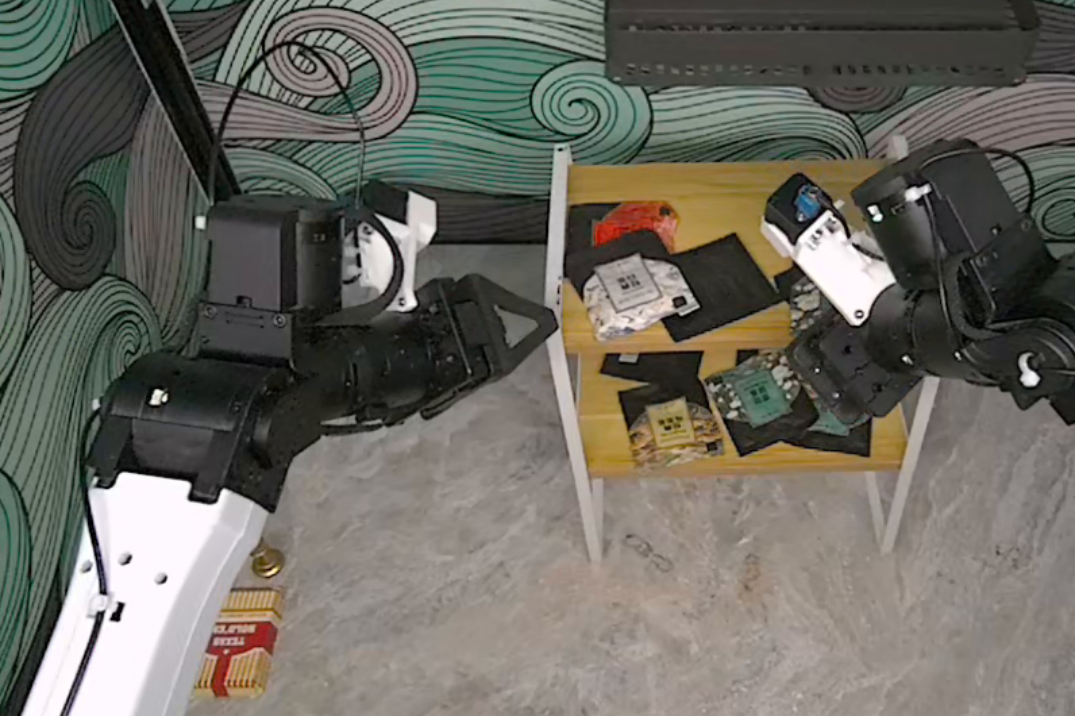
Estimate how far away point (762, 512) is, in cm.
99.9
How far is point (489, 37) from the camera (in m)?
1.07
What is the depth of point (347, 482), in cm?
102.3
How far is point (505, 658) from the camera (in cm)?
90.2
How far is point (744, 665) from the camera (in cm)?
89.6
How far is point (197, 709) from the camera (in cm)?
86.6
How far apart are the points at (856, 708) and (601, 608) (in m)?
0.25
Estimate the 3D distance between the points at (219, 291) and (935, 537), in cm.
72.8
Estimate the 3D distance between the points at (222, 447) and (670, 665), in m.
0.56
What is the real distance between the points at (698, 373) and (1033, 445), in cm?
39.9
